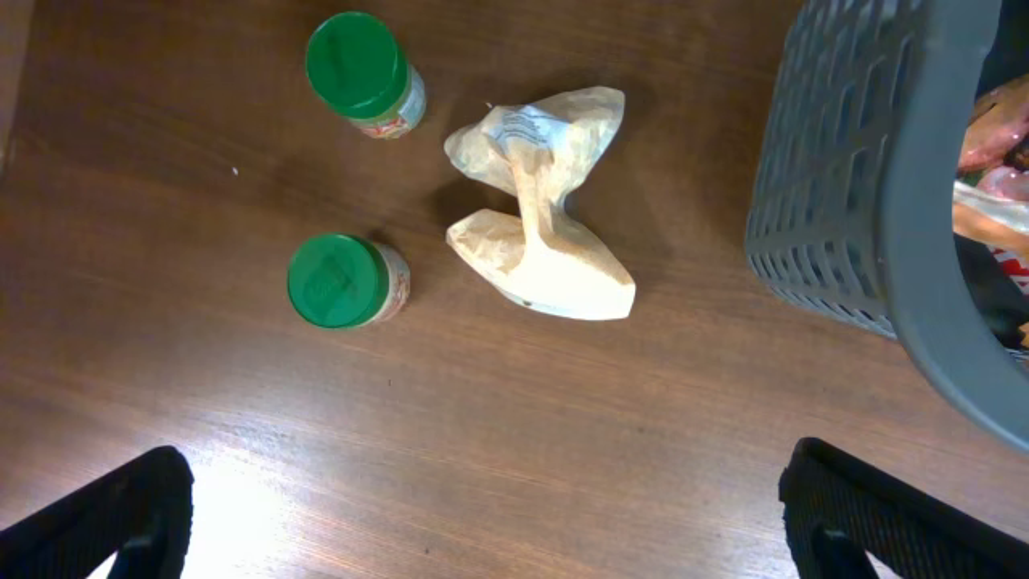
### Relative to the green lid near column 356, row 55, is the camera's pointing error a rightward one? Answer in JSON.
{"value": "yes"}

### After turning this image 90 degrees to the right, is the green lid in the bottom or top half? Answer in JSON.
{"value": "top"}

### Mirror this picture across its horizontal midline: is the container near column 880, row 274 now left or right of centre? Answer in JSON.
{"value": "right"}

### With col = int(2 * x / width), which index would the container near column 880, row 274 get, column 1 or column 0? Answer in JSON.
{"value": "column 1"}

